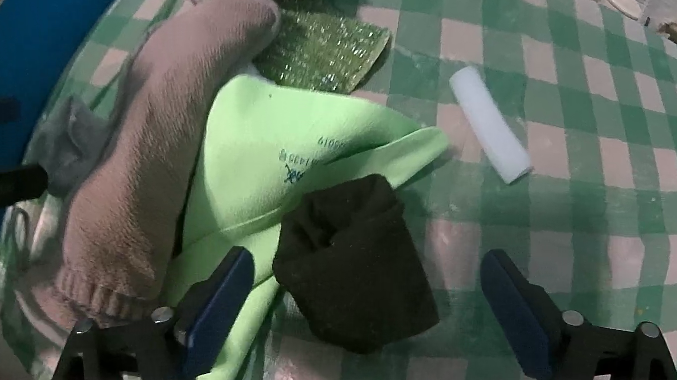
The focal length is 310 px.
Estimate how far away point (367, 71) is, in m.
0.178
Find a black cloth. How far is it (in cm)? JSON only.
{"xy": [357, 266], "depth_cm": 10.0}
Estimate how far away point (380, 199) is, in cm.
11.6
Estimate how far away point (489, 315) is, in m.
0.132
